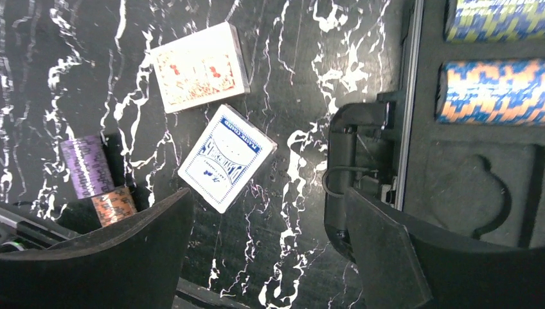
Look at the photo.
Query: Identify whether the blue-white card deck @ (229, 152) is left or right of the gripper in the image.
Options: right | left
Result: left
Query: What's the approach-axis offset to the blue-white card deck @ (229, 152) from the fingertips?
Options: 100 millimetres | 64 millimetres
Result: 100 millimetres
